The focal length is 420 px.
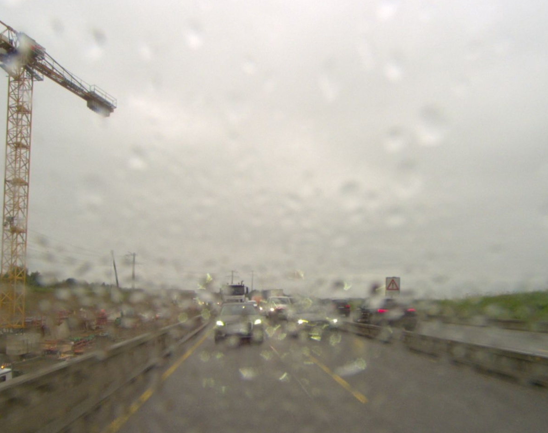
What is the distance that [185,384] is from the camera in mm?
7894

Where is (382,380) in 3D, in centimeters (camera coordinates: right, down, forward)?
(216, 326, 815)

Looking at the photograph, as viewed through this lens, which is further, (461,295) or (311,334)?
(461,295)

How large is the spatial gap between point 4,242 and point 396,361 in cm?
4301

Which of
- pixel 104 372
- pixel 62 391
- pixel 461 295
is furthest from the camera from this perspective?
pixel 461 295

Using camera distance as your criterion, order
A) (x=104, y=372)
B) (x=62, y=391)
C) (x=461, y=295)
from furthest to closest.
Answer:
1. (x=461, y=295)
2. (x=104, y=372)
3. (x=62, y=391)

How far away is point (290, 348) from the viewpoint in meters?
13.6

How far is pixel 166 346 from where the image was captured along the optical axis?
11.4 meters

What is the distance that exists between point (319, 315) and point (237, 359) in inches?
282

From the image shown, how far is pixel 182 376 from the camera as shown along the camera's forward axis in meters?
8.78

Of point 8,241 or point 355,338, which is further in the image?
point 8,241

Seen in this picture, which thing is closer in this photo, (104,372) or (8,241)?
(104,372)

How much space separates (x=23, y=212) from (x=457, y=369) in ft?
146

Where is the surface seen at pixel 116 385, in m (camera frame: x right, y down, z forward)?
(-2.70, 2.83, 6.52)

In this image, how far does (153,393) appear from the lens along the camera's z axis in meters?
7.07

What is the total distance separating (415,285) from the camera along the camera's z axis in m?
38.8

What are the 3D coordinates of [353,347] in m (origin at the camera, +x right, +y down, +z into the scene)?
(2.63, 4.37, 13.72)

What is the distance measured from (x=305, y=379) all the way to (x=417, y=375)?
234 centimetres

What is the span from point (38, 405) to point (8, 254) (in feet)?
147

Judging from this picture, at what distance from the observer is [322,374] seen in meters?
8.92

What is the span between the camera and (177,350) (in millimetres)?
12898

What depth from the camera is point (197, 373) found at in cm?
917

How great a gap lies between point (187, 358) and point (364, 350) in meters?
5.59
